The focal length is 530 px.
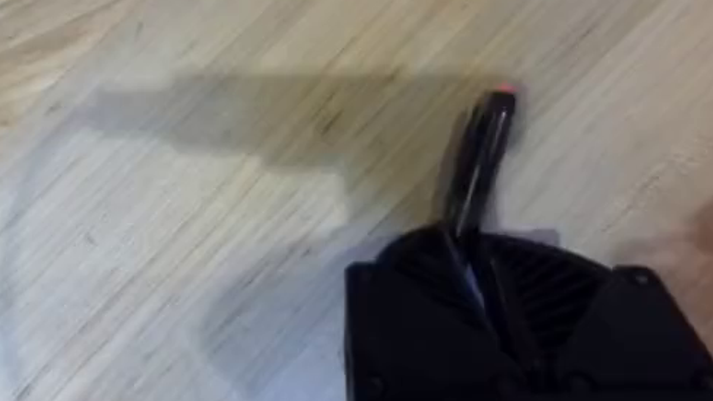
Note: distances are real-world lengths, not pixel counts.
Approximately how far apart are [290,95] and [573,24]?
0.11m

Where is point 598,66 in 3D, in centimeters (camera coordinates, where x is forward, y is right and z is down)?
(21.2, 9.4, -5.2)

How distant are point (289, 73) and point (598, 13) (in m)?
0.12

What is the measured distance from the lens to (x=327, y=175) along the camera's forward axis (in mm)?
204

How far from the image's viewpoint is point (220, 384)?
0.665 feet

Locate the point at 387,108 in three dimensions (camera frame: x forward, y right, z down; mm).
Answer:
(206, 12, -35)

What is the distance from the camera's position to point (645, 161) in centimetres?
21.4

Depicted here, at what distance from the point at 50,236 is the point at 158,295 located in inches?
1.80

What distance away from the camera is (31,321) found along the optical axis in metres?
0.20

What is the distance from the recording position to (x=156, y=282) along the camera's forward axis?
20.0 centimetres

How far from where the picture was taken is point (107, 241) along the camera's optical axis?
0.20 m

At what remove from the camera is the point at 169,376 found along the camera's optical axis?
0.20 metres

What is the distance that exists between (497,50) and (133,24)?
5.45 inches

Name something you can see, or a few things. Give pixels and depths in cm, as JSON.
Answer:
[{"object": "black pen", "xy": [481, 162], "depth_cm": 20.5}]

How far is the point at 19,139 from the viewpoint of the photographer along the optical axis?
0.640ft
